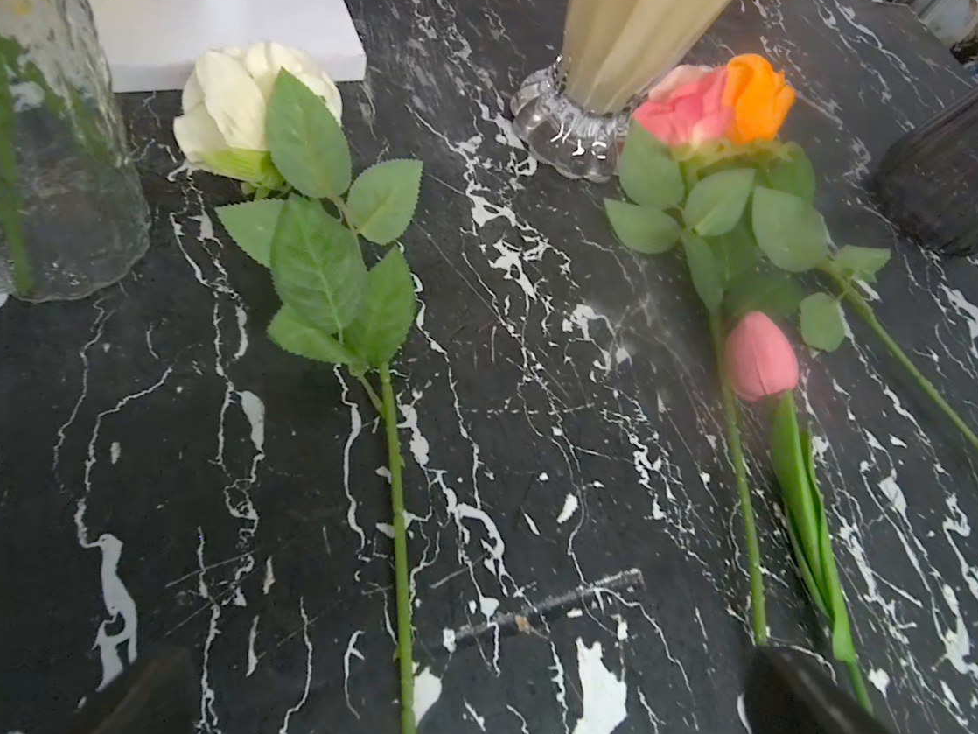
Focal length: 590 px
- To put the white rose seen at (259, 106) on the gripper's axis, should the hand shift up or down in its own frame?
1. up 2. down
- 1
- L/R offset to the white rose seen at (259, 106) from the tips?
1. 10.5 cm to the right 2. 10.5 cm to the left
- 2
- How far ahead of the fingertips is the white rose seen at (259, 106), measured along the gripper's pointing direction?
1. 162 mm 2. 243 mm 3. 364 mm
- 2
